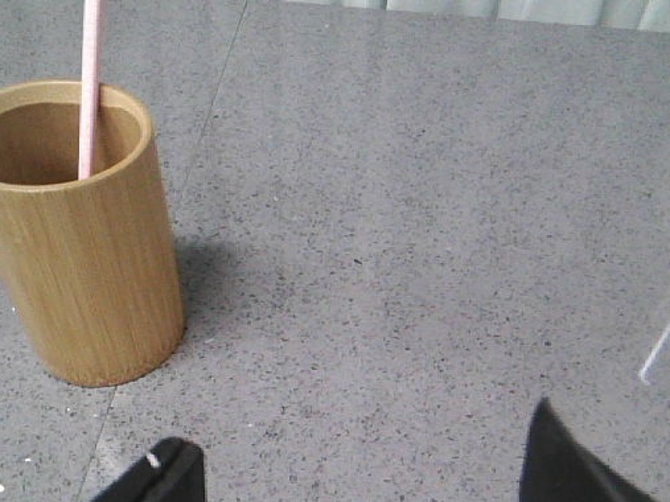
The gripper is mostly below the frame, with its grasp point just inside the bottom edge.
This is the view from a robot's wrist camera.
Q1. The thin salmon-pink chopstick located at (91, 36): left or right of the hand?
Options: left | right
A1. left

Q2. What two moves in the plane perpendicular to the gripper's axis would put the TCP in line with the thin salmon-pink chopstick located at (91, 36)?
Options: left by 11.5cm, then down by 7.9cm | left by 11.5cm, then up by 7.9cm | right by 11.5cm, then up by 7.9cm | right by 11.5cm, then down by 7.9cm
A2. left by 11.5cm, then up by 7.9cm

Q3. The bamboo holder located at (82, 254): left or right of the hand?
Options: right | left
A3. left

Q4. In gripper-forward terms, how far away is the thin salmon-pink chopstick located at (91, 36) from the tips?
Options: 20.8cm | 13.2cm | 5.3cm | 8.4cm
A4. 20.8cm

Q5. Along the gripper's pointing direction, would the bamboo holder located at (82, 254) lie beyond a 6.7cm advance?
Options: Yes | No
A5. Yes

